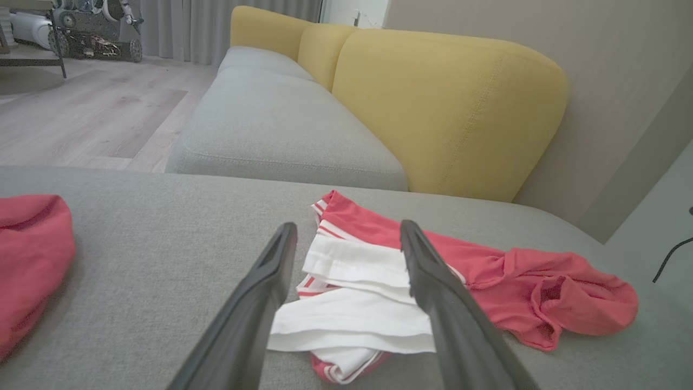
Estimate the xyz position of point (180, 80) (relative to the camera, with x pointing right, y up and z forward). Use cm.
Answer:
(-141.2, 107.6, 220.0)

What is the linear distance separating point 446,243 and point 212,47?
363.8cm

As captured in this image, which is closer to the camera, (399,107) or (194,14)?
(399,107)

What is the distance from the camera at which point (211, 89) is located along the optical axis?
89.7 cm

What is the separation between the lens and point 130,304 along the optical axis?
0.19 meters

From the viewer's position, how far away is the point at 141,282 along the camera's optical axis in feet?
0.68

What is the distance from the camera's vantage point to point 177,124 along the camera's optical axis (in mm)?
1422

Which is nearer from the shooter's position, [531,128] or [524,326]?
[524,326]

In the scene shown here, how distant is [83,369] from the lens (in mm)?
150

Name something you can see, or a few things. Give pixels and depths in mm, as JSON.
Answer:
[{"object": "mustard-yellow padded backrest", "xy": [450, 114], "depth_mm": 625}]

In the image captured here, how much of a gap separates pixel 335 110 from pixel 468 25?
630 millimetres

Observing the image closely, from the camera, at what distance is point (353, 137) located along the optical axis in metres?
0.72

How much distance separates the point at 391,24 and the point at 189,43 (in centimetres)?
253.1

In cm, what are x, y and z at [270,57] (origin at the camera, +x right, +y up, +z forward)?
(-56.6, 111.6, 195.5)

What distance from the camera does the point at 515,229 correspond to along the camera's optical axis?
44.8cm

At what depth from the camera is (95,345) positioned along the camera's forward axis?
0.16 metres

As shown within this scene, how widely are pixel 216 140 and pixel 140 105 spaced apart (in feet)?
4.75

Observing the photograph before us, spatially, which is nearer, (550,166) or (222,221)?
(222,221)
